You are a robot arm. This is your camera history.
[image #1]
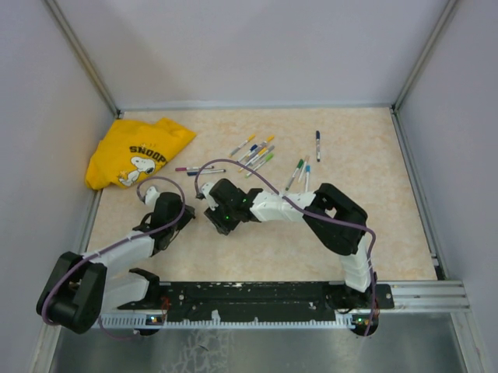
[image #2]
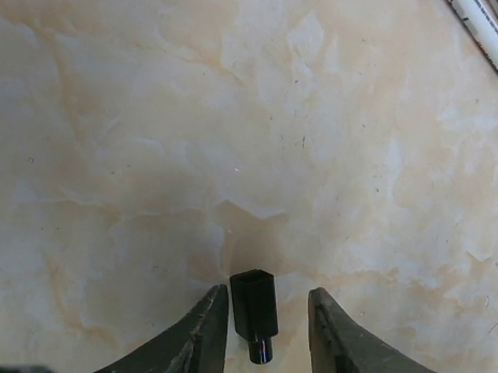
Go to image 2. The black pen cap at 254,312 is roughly 16 mm across.
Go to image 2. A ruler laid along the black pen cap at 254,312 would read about 36 mm.
